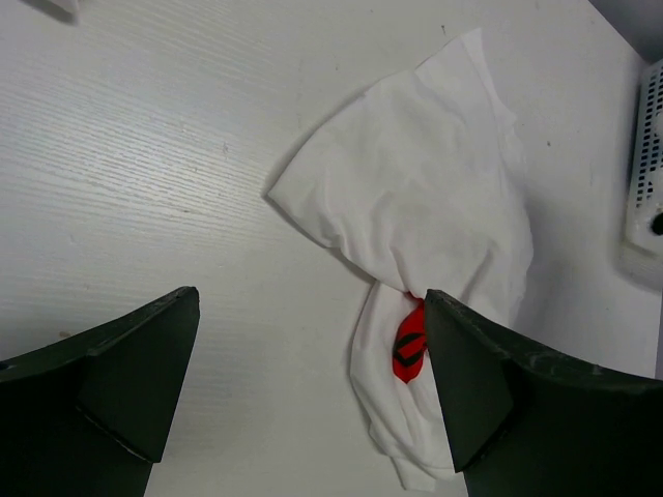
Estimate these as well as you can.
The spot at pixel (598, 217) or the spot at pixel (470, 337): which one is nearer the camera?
spot at pixel (470, 337)
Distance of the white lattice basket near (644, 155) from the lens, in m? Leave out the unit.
0.588
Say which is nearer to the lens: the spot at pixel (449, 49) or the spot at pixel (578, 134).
spot at pixel (449, 49)
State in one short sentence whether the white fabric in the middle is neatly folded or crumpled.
The white fabric is crumpled.
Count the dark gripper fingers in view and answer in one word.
Two
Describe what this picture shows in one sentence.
A crumpled piece of white fabric with a red and black patch lies on a pale surface between two dark gripper fingers, with part of a white perforated container at the right edge.
